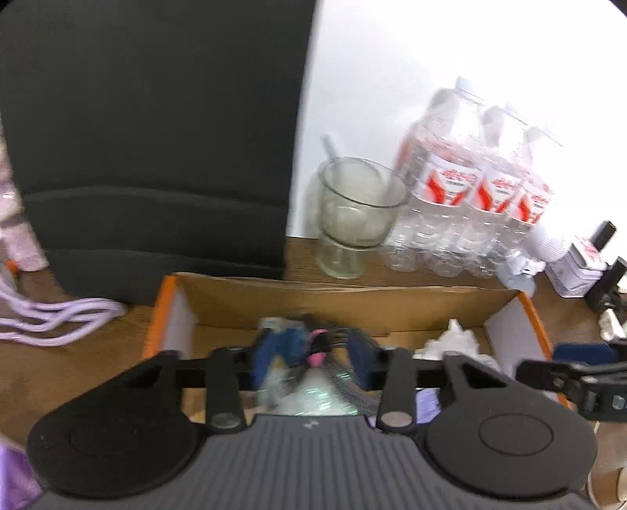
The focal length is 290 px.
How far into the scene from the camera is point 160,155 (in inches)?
6.32

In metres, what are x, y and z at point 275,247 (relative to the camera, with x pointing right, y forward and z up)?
(-0.028, 0.220, 0.012)

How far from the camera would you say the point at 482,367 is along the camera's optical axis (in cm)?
8.0

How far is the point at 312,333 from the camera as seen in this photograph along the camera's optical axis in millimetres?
219

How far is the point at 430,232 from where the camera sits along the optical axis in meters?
0.291

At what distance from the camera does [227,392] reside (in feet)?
0.228

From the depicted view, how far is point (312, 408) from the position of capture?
172 millimetres

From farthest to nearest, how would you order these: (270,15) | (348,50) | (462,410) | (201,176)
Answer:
(348,50), (201,176), (270,15), (462,410)

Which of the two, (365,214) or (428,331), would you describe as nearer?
(365,214)

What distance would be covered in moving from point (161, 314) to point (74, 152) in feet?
0.451

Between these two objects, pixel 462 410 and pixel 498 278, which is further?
pixel 498 278

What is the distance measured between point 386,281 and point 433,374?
245 mm

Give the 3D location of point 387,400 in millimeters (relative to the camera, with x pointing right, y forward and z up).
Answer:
(19, 67, -35)

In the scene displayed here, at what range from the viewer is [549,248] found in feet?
0.940

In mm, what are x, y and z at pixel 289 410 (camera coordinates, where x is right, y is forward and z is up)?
(-15, 172, -96)

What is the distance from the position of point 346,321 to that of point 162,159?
7.68 inches

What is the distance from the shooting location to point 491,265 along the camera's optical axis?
1.189 ft

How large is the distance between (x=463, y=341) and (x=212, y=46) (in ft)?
0.954

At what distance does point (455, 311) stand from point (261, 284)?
186mm

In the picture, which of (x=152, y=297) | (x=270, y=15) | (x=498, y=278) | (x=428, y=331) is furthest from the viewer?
(x=498, y=278)

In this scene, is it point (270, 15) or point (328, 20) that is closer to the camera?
point (270, 15)

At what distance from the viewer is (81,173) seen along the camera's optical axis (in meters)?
0.159

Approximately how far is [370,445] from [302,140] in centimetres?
27.3
